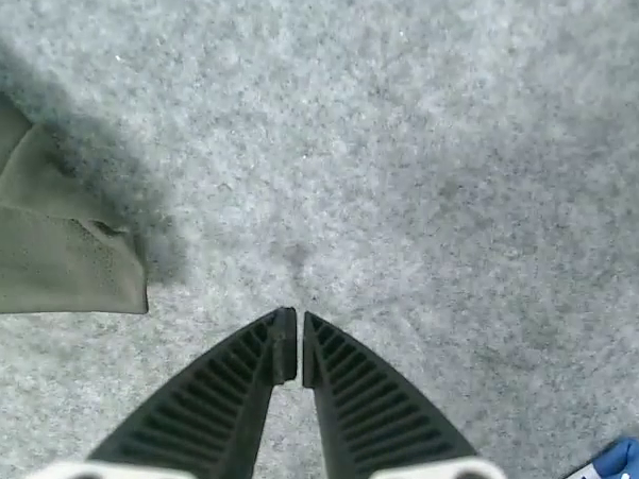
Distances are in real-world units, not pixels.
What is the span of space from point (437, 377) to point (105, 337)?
0.135 m

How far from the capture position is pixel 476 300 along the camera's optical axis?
18.8cm

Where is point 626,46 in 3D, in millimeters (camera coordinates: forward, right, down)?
(157, 102, -64)

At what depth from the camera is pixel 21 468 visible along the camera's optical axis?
0.695ft

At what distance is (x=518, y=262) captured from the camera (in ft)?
0.600

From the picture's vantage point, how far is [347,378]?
106 millimetres

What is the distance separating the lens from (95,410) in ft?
0.662

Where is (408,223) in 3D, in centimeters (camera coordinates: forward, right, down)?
(17.7, 3.3, -0.6)

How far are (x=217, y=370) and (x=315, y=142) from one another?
0.292 ft

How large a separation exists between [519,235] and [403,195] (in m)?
0.047

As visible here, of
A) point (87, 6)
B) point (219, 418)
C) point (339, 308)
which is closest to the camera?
point (219, 418)

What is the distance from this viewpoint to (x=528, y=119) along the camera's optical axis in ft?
0.541

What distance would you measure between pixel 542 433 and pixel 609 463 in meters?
0.031

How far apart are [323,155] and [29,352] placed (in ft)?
0.456

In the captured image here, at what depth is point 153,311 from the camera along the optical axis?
187 mm

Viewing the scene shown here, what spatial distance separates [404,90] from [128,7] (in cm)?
9.1

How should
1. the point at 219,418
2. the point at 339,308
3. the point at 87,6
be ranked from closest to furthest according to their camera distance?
1. the point at 219,418
2. the point at 87,6
3. the point at 339,308

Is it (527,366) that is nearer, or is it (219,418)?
(219,418)

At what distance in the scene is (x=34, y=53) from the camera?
0.155 m

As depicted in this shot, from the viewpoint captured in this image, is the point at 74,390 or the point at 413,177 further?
the point at 74,390

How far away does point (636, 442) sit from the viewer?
20.6 cm

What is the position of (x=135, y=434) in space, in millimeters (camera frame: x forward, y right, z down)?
(84, -32, 34)

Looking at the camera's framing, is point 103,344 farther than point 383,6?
Yes
